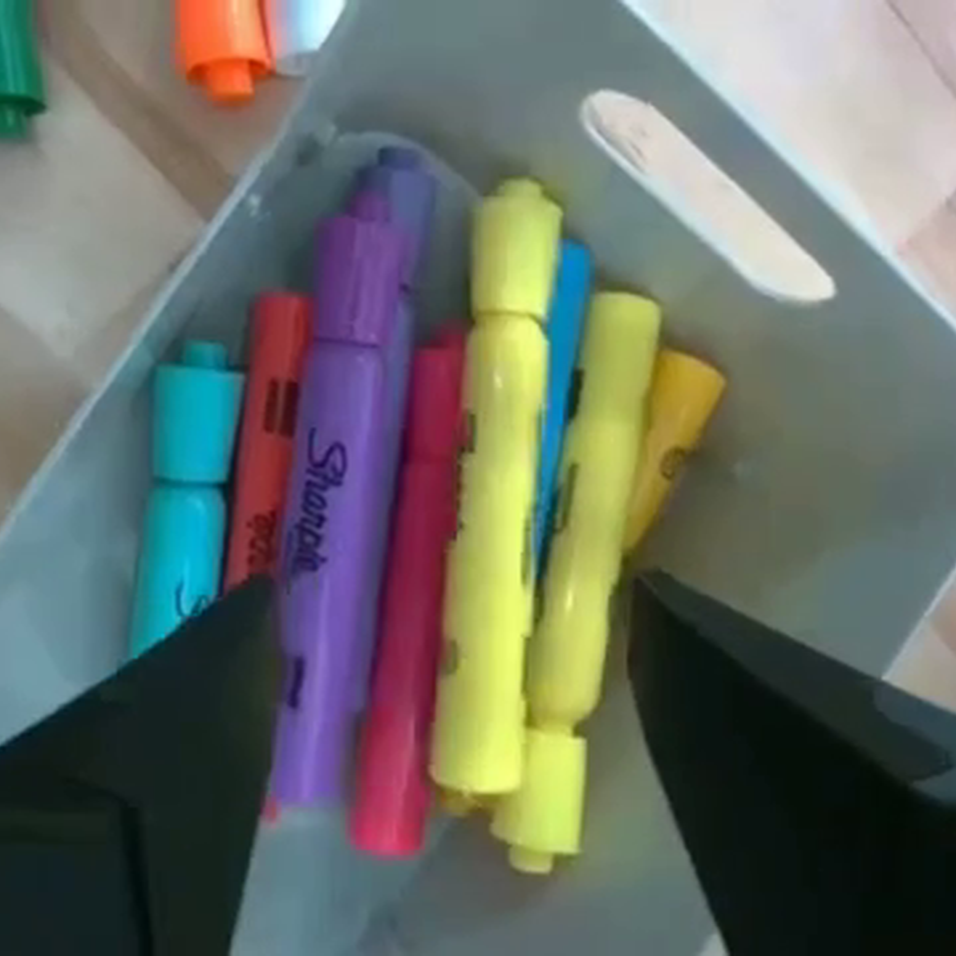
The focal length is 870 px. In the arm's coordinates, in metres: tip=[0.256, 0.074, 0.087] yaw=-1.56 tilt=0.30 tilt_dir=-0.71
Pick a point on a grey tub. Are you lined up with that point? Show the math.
Grey tub: at (872, 452)
Spot straight below the gripper: (375, 515)
Error right in the image ~ 0.092 m
Error up in the image ~ 0.014 m
Image right, in the arm's axes = (cos(yaw), sin(yaw)) = (cos(-1.56), sin(-1.56)) = (0.011, -1.000)
Image up, in the arm's axes = (-sin(yaw), cos(yaw)) = (1.000, 0.011)
Move = error right * image right + error up * image up = 0.092 * (0.011, -1.000) + 0.014 * (1.000, 0.011) = (0.015, -0.092) m
Goal = tip + move = (0.256, 0.074) + (0.015, -0.092) = (0.271, -0.018) m
Length of the move = sqrt(0.015**2 + (-0.092)**2) = 0.093 m
Lined up (within 0.02 m)? 0.093 >= 0.02, so no
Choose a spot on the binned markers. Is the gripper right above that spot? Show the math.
Binned markers: at (460, 535)
Spot straight below the gripper: (375, 515)
Error right in the image ~ 0.018 m
Error up in the image ~ -0.004 m
Image right, in the arm's axes = (cos(yaw), sin(yaw)) = (cos(-1.56), sin(-1.56)) = (0.011, -1.000)
Image up, in the arm's axes = (-sin(yaw), cos(yaw)) = (1.000, 0.011)
Move = error right * image right + error up * image up = 0.018 * (0.011, -1.000) + (-0.004) * (1.000, 0.011) = (-0.004, -0.018) m
Goal = tip + move = (0.256, 0.074) + (-0.004, -0.018) = (0.252, 0.056) m
Length of the move = sqrt((-0.004)**2 + (-0.018)**2) = 0.018 m
Lined up (within 0.02 m)? 0.018 < 0.02, so yes
